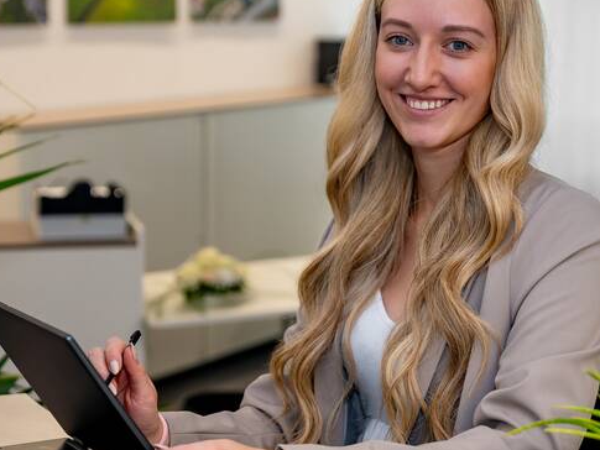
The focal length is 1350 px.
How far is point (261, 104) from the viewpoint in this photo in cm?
681

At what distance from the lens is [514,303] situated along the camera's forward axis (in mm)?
2057

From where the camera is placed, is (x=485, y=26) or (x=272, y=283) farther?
(x=272, y=283)

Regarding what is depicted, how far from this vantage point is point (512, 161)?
213cm

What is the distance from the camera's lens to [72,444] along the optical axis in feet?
6.70

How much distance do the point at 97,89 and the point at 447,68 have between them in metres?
4.53

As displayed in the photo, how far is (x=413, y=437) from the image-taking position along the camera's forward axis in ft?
7.19

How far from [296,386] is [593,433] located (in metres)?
0.77

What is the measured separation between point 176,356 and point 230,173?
3.09 feet

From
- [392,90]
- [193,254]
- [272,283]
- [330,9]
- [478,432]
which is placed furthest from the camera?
[330,9]

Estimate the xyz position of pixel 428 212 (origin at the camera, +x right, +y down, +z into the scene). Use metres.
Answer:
(0.22, -0.02, 2.33)

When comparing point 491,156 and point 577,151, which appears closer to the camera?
point 491,156

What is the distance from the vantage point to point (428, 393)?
2155 mm

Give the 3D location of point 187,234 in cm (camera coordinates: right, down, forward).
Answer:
(-54, 4, 648)

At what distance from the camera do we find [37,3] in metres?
6.11

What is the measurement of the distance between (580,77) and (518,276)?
567cm

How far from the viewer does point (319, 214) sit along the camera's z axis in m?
7.52

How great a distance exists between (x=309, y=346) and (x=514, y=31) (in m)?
0.62

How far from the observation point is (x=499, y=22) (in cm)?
215

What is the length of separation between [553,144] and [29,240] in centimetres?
381

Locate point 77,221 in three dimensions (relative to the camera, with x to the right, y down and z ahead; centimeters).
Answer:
(-78, -1, 472)

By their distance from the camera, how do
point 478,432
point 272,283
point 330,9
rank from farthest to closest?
point 330,9, point 272,283, point 478,432

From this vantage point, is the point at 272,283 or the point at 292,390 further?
the point at 272,283
